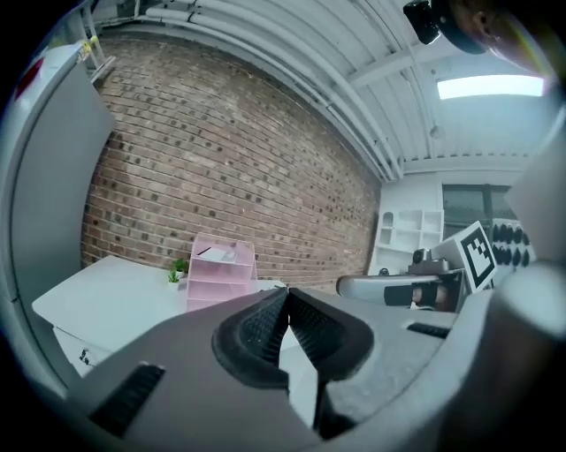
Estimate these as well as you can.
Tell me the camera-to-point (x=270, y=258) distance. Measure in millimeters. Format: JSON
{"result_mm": 1015}
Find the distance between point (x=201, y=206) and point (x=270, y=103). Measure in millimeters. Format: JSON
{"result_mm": 992}
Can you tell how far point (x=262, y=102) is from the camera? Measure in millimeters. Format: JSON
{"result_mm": 849}
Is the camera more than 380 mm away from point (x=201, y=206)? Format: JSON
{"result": true}
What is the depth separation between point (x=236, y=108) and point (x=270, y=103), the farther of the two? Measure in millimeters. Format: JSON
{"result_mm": 133}
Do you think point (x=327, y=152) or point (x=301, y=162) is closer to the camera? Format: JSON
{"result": "point (x=301, y=162)"}
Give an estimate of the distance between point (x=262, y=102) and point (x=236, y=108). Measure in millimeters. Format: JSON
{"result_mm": 239}
